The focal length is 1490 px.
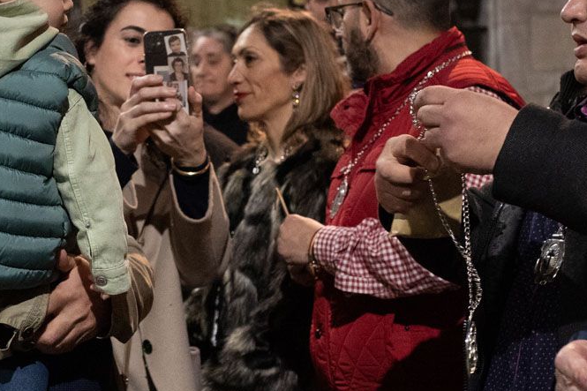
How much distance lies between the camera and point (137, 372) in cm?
314

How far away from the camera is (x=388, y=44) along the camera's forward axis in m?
3.66

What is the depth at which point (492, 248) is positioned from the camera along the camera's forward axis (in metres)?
2.60

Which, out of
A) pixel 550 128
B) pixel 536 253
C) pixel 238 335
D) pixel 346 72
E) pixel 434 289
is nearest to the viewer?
pixel 550 128

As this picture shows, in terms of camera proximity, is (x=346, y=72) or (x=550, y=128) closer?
(x=550, y=128)

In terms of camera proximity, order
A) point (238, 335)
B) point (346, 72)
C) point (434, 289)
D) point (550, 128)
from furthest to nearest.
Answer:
1. point (346, 72)
2. point (238, 335)
3. point (434, 289)
4. point (550, 128)

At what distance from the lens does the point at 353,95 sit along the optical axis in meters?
3.72

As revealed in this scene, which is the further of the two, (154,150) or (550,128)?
(154,150)

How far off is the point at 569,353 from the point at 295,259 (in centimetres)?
168

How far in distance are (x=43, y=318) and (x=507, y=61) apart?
698 cm

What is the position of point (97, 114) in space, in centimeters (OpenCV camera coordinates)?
(-34, -14, 262)

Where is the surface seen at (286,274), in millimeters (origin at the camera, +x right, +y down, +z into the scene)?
(-18, 206, 3906)

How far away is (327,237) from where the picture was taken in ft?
11.2

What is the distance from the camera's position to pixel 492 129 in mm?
2172

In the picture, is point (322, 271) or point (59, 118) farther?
point (322, 271)

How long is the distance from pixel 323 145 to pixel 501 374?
1577mm

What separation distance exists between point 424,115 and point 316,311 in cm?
143

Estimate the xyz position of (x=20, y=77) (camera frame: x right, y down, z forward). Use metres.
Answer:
(-0.43, -0.18, 2.36)

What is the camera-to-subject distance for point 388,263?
323cm

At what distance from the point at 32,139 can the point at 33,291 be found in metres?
0.26

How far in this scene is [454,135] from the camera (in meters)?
2.20

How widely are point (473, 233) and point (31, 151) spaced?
803mm

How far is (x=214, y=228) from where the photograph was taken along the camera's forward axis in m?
3.30
